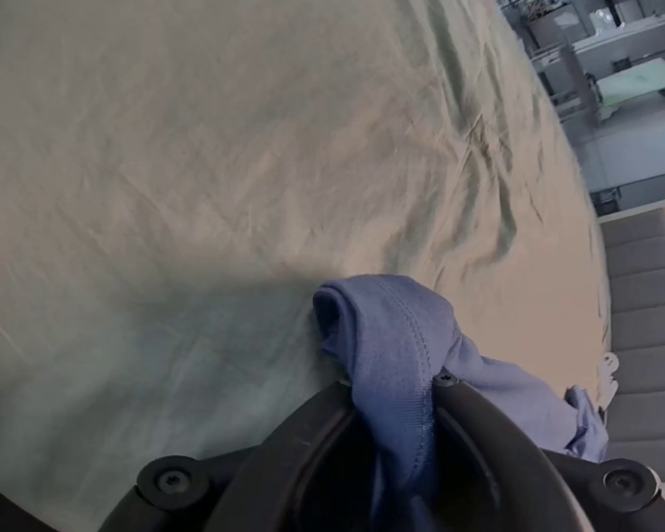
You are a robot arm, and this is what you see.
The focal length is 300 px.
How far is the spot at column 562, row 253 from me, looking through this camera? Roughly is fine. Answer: 386 millimeters
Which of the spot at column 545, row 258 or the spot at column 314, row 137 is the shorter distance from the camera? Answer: the spot at column 314, row 137
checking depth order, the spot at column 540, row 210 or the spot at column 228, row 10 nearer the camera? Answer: the spot at column 228, row 10
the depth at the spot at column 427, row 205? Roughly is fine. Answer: 166 millimeters
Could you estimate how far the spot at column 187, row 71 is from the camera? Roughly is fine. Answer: 91 millimeters
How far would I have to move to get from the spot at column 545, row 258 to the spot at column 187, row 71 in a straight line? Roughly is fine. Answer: 406 millimeters
